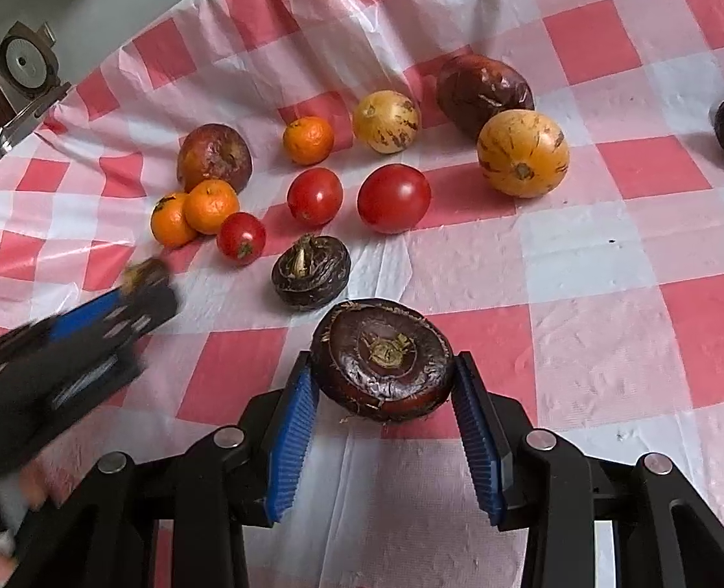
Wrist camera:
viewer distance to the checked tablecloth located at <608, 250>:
15.1 centimetres.
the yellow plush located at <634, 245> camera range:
Not in view.
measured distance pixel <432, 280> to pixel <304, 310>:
6.5 centimetres.
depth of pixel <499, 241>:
18.0 centimetres.
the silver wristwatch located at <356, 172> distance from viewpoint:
No silver wristwatch in this image.
